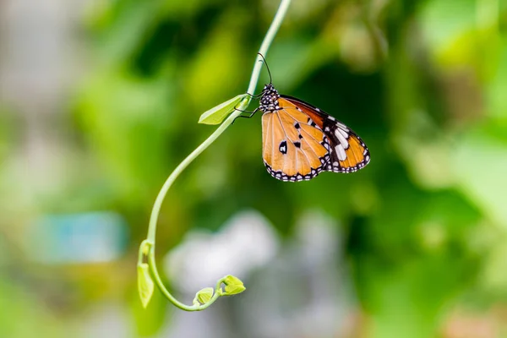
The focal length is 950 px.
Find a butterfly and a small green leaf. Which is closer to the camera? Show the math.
Butterfly: pixel (306, 139), depth: about 36.9 cm
Small green leaf: pixel (220, 111), depth: about 29.2 cm
Compare the depths: 29.2 < 36.9
Answer: small green leaf
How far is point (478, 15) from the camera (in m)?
0.493
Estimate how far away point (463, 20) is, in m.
0.489
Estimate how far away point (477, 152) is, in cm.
47.5
